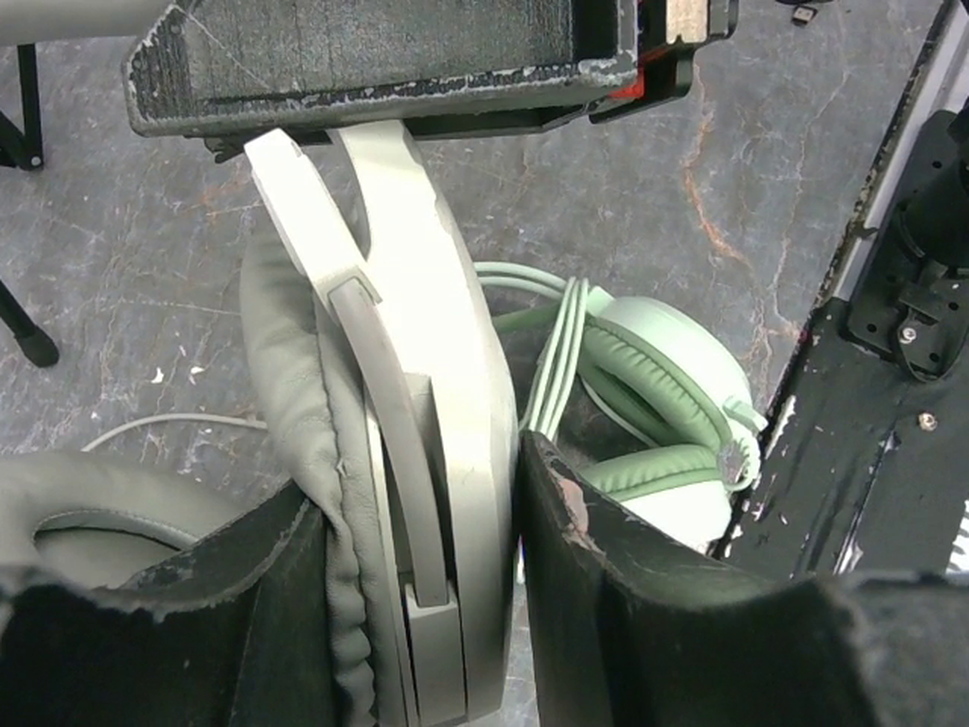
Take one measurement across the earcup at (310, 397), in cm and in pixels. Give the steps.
Actual size ≈ 7.6 cm
Edge pixels: (267, 234), (375, 643)
Size in pixels = √((375 − 267)² + (643 − 234)²) = 423 px
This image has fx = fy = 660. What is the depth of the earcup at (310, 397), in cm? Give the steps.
Distance from the camera = focal length × actual size ÷ size in pixels = 660 × 7.6 ÷ 423 = 11.9 cm
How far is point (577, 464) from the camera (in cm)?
39.7
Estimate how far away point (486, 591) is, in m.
0.115
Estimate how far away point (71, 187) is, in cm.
47.5
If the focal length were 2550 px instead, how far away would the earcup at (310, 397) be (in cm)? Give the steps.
Distance from the camera = focal length × actual size ÷ size in pixels = 2550 × 7.6 ÷ 423 = 45.8 cm
